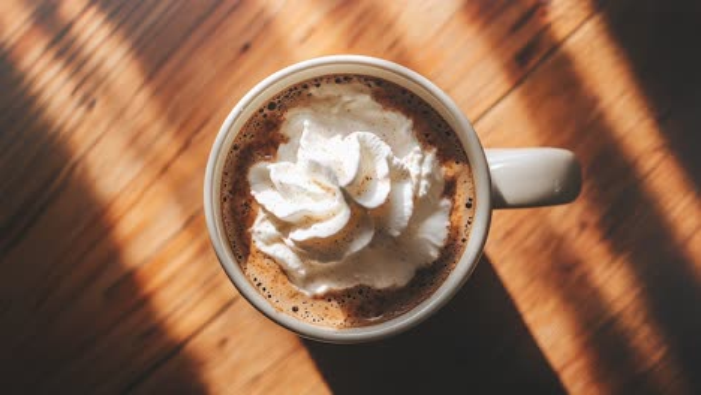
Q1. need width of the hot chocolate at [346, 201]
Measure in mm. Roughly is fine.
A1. That'd be about 82 mm.

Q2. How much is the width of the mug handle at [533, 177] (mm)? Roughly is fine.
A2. Looks like 18 mm.

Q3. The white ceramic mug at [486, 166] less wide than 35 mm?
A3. No.

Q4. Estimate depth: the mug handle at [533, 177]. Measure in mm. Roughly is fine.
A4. It's 267 mm away.

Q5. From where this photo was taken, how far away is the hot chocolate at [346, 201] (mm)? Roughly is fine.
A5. 265 mm or so.

